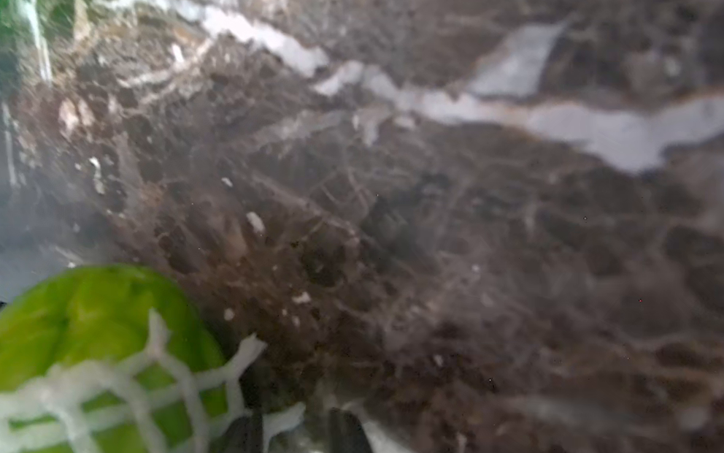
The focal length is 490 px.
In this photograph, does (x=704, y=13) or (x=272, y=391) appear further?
(x=272, y=391)

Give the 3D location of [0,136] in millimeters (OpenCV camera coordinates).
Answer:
(-173, -39, 208)

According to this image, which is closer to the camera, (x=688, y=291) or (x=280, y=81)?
(x=688, y=291)

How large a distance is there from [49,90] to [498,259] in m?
0.171

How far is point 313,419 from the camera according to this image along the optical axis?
0.390ft

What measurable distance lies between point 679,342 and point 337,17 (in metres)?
0.068

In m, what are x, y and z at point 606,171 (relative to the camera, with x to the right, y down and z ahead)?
(0.032, -0.007, 0.071)

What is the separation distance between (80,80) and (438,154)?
0.431 feet

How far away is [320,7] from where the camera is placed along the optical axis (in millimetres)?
89

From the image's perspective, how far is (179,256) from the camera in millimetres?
138

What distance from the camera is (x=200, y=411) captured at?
0.106 meters

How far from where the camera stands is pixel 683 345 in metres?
0.072

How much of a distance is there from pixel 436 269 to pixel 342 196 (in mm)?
22

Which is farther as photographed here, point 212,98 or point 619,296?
point 212,98

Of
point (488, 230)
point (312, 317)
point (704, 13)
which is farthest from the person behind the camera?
point (312, 317)

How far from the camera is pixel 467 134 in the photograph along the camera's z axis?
0.264 ft

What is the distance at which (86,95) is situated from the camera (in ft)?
0.493

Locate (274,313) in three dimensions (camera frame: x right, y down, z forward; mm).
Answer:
(-22, 19, 118)

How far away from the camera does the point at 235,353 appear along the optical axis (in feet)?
0.433

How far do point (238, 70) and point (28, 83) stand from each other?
0.430 ft

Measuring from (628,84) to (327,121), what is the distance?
0.050m

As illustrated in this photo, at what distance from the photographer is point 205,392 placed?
0.363 ft

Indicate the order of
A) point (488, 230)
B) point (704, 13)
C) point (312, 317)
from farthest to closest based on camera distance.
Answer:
point (312, 317)
point (488, 230)
point (704, 13)
